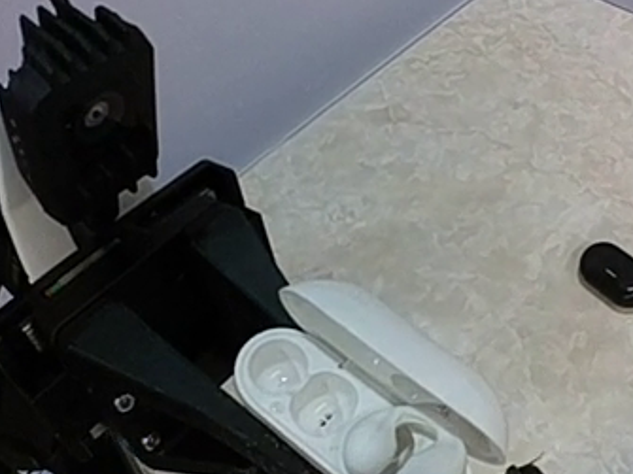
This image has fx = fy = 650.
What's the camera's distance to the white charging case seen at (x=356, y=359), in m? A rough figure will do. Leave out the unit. 0.15
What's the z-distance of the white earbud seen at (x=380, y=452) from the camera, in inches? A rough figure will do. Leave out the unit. 5
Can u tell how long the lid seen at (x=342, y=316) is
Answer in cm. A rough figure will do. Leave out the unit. 6
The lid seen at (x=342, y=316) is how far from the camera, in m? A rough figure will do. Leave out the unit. 0.15
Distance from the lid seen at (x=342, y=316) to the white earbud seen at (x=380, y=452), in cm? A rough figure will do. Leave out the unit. 3
